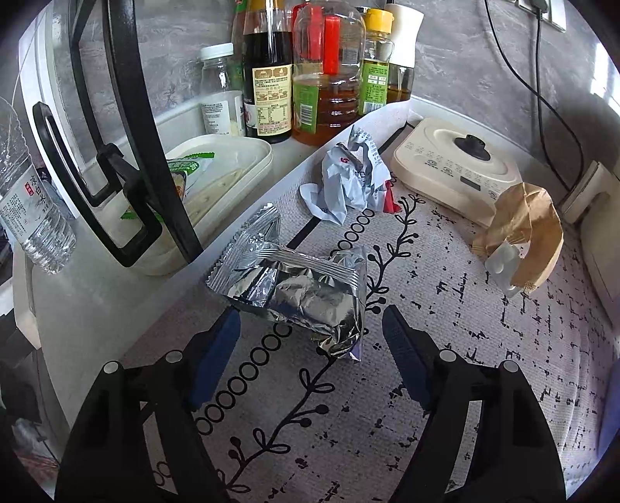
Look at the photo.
Compared with the spot at pixel column 463, row 265, is the patterned mat near column 481, row 332 closer to the camera?
A: Yes
B: No
A
How distant is the patterned mat near column 481, row 332 from the black rack leg near column 155, row 174?
A: 8.1 inches
B: 14.6 inches
A
If you stretched a string from the spot at pixel column 391, row 430 straight to the induction cooker near column 453, row 170, how long would it be?
A: 19.3 inches
B: 40.5 inches
C: 9.2 inches
D: 85.2 inches
C
